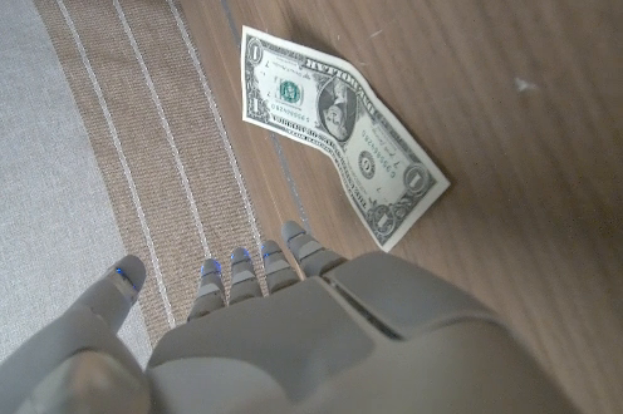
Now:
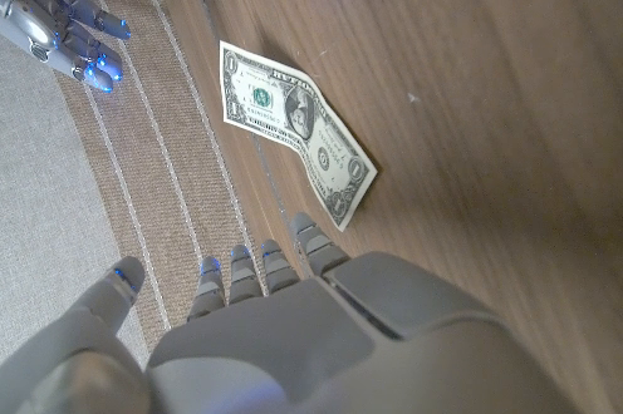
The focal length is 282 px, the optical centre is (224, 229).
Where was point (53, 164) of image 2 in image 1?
[61, 165]
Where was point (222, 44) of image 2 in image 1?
[246, 30]
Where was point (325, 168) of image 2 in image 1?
[369, 176]
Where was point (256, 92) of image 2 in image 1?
[284, 85]
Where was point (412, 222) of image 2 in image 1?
[499, 251]
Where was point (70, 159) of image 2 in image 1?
[79, 160]
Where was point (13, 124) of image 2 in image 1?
[21, 123]
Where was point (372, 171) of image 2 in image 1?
[441, 183]
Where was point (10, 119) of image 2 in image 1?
[19, 118]
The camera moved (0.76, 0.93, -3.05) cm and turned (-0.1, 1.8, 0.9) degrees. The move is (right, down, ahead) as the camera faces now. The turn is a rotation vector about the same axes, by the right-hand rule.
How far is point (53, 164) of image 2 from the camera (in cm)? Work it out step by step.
Same point in image 1: (61, 165)
Lens distortion: small
With the camera's turn undone = (61, 165) rotated by (0.1, -1.8, -0.9) degrees = (48, 166)
Parallax in x = 48 - 53 = -5 px, too small to triangulate
Depth: about 60.4 cm
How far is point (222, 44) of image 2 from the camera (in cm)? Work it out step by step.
Same point in image 1: (246, 30)
Lens distortion: small, but non-square pixels can throw off triangulation
Depth: about 21.2 cm
